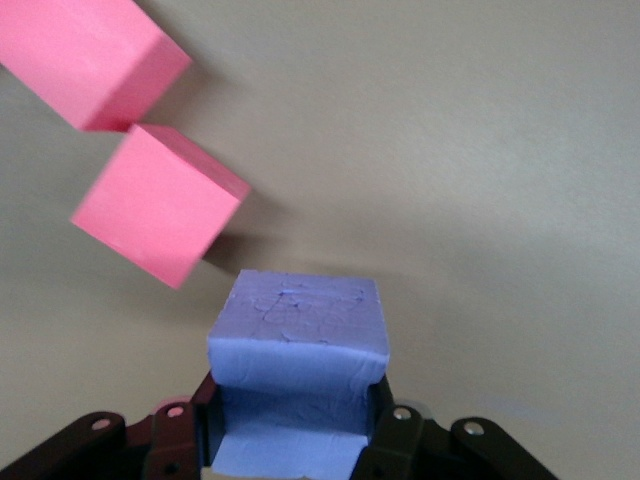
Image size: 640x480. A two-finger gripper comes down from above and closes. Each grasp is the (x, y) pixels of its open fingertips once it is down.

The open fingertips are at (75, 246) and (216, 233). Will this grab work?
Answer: No

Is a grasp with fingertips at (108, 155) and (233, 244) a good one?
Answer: Yes

